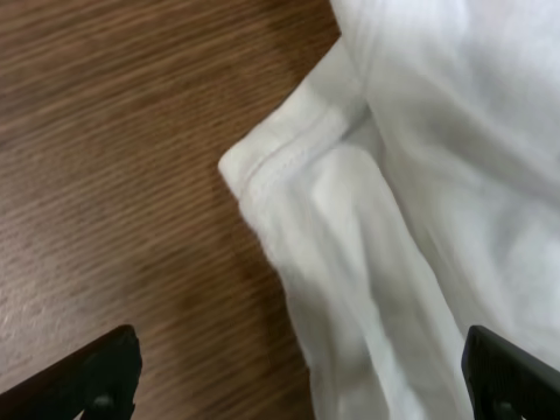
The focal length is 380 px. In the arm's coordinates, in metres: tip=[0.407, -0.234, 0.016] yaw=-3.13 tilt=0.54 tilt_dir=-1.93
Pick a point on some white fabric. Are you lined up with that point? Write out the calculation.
White fabric: at (453, 181)
Where the gripper would land: (284, 319)
Offset right in the image ≈ 0.059 m
Offset up in the image ≈ 0.045 m
Image right, in the arm's axes = (cos(yaw), sin(yaw)) = (cos(-3.13), sin(-3.13)) = (-1.000, -0.012)
Image up, in the arm's axes = (-sin(yaw), cos(yaw)) = (0.012, -1.000)
Move = offset right · image right + offset up · image up = 0.059 · (-1.000, -0.012) + 0.045 · (0.012, -1.000) = (-0.058, -0.046) m
Target = tip + move = (0.407, -0.234) + (-0.058, -0.046) = (0.349, -0.280) m
Distance to move = √((-0.058)² + (-0.046)²) = 0.074 m
Lined up (within 0.02 m)? 0.074 ≥ 0.02, so no
